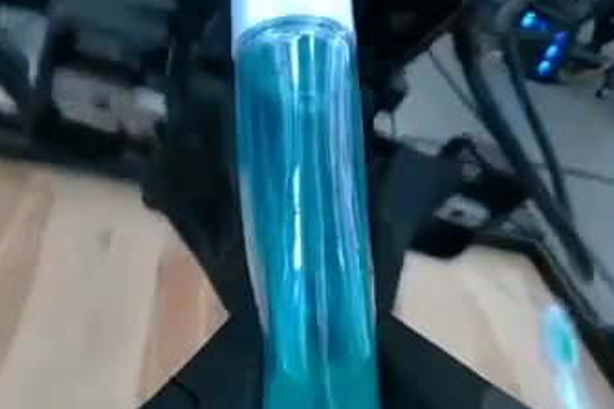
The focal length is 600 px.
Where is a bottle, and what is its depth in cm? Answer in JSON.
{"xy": [296, 55], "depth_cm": 10.1}
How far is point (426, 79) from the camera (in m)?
3.999
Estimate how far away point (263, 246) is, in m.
0.096
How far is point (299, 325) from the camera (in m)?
0.089
